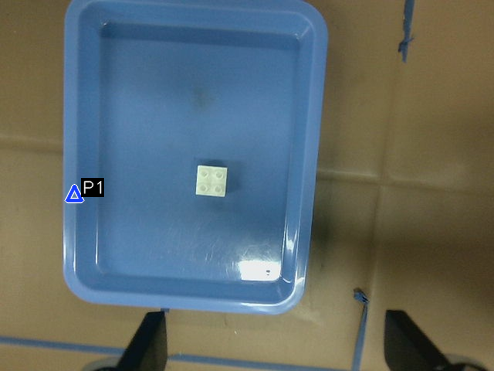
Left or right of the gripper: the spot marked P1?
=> Left.
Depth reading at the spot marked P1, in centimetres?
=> 38.5 cm.
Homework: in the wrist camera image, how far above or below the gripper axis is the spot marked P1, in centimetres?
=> Up 2.6 cm.
